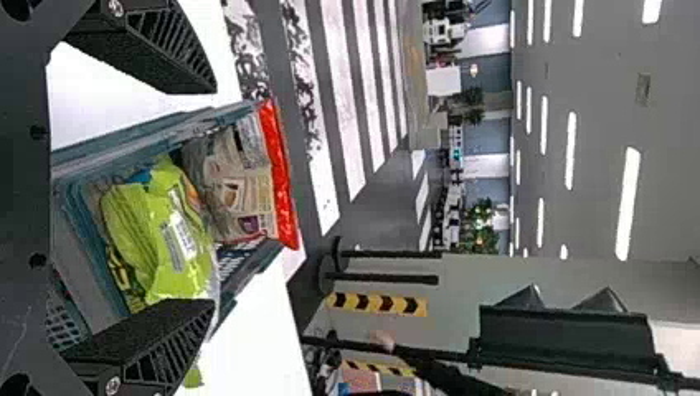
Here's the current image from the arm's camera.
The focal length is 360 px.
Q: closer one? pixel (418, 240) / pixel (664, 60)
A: Pixel (664, 60) sits closer.
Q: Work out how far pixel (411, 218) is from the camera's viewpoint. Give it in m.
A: It's roughly 6.71 m from the lens.
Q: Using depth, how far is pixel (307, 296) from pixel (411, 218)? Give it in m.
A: Straight line: 4.37 m.
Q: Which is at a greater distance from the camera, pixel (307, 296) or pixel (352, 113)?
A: Pixel (352, 113) is further away.
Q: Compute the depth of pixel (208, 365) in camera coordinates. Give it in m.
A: Approximately 0.58 m.
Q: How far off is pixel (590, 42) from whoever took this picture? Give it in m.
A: Around 4.78 m.
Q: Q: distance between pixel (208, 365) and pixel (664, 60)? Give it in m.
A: 3.99 m or so.
